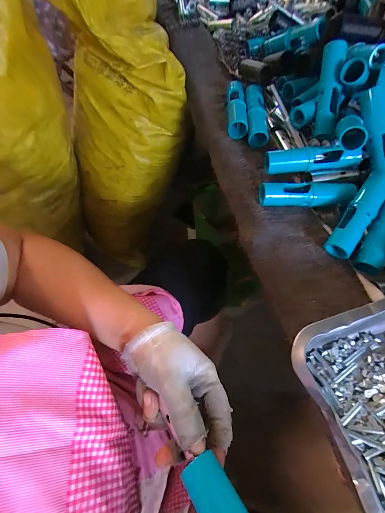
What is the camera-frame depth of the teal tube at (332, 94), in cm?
37.2
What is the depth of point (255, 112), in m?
0.414
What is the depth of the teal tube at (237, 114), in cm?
43.3
